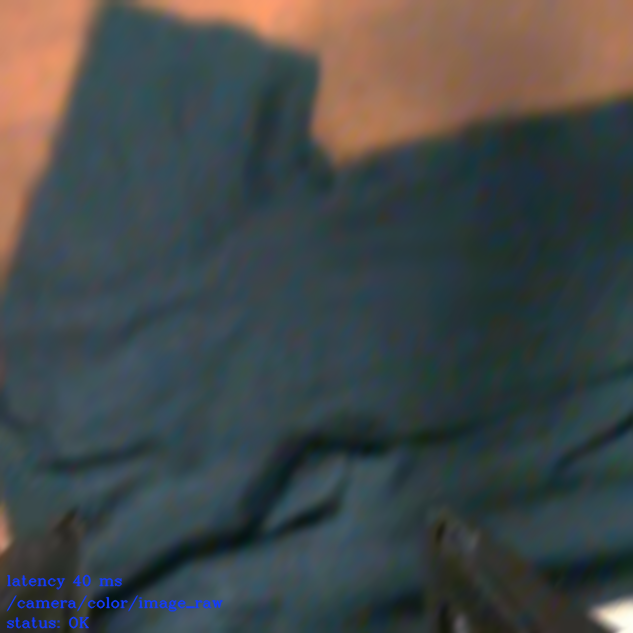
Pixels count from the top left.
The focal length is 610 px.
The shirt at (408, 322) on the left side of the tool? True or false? False.
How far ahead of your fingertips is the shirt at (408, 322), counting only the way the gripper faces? 211 mm.
